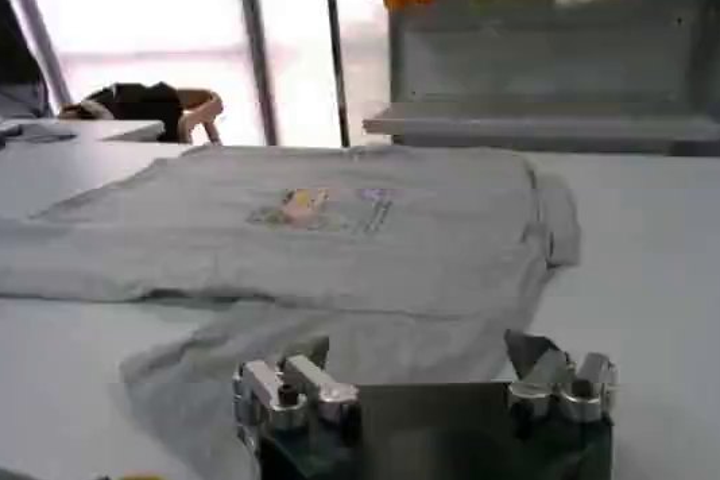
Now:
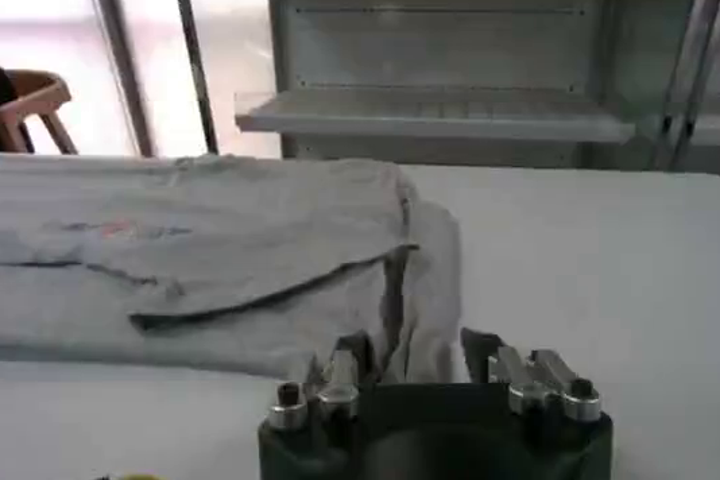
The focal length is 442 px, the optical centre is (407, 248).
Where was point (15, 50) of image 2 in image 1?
[181, 72]
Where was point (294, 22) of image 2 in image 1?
[409, 43]
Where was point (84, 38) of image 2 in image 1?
[234, 61]
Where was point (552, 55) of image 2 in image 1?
[648, 63]
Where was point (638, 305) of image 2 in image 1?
[707, 233]
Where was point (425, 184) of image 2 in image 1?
[543, 164]
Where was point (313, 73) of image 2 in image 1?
[424, 84]
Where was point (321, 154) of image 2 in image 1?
hidden
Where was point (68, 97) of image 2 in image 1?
[221, 108]
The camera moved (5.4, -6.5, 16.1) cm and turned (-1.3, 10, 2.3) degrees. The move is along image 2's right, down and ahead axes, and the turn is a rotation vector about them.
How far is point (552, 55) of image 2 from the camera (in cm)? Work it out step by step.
Match in image 1: (648, 63)
Lens distortion: small
With the camera's turn undone = (648, 63) rotated by (1.3, -10, -2.3) degrees = (550, 58)
Disparity in y = 58 - 55 = 3 px, too small to triangulate
Depth by eye ≈ 125.6 cm
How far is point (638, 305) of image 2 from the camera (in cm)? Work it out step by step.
Match in image 1: (707, 233)
Lens distortion: small
With the camera's turn undone = (707, 233) rotated by (1.3, -10, -2.3) degrees = (605, 215)
Disparity in y = 215 - 305 = -90 px
Pixels from centre = 215 - 248 = -33 px
Depth = (focal length * move down - pixels from centre * move ahead) / disparity = (442 * (-6.5) - (-33) * 16.1) / (-90) = (-2873 - (-531.3)) / (-90) = -2341.7 / (-90) = 26.0 cm
